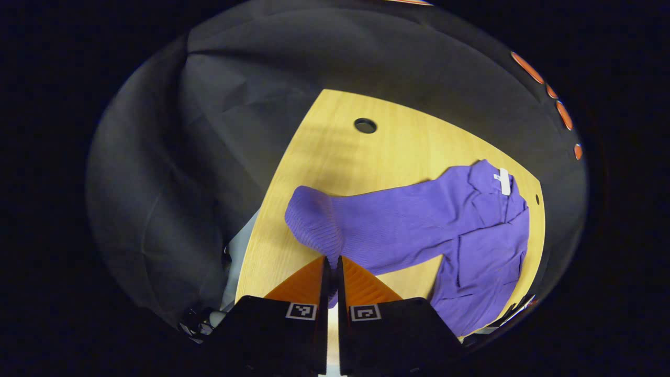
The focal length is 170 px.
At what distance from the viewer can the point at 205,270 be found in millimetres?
525

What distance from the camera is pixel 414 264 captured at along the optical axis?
0.243 metres

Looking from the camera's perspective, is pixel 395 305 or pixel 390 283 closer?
pixel 395 305

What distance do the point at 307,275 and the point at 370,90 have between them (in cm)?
48.9

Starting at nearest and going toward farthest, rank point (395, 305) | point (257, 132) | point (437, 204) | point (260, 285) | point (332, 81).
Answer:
point (395, 305) < point (260, 285) < point (437, 204) < point (332, 81) < point (257, 132)

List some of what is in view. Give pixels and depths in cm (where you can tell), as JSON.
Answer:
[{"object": "pale wooden worktop", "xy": [335, 152], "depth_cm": 33.4}, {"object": "garment", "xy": [481, 246]}, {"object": "purple sleeve", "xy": [335, 225]}]

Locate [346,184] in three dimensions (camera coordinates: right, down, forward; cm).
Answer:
(2.1, -1.6, 30.5)

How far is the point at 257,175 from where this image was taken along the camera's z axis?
0.857 meters

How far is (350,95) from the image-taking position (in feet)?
1.335

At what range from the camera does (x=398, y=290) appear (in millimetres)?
228

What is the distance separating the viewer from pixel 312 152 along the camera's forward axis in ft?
1.072

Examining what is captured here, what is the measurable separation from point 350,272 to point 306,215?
0.086 meters

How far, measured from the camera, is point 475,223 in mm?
274

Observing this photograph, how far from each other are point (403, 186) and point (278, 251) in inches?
10.17

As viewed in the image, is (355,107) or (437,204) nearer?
(437,204)

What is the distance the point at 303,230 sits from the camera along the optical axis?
17.0 centimetres

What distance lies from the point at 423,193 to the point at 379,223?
0.118 metres

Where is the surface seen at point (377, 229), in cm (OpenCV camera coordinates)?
(7.1, 7.1, 26.8)
